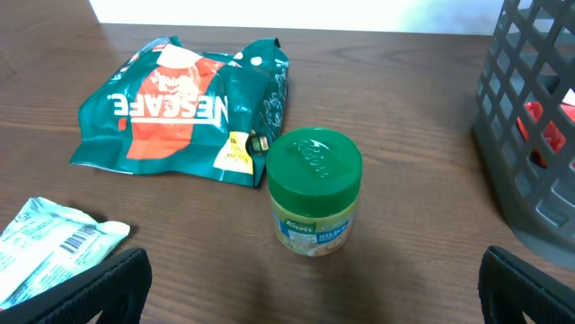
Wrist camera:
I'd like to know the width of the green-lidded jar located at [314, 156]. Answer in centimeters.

6.0 centimeters wide.

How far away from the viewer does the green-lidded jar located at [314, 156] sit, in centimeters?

Depth: 20.0 centimeters.

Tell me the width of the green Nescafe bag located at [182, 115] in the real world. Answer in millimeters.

Around 124 millimeters, I'd say.

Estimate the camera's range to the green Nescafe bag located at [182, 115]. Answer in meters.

Maybe 0.291 meters.

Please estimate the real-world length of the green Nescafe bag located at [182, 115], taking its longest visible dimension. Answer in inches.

7.8 inches, roughly.

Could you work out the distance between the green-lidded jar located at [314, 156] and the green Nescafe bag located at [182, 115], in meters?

Estimated: 0.159 meters.

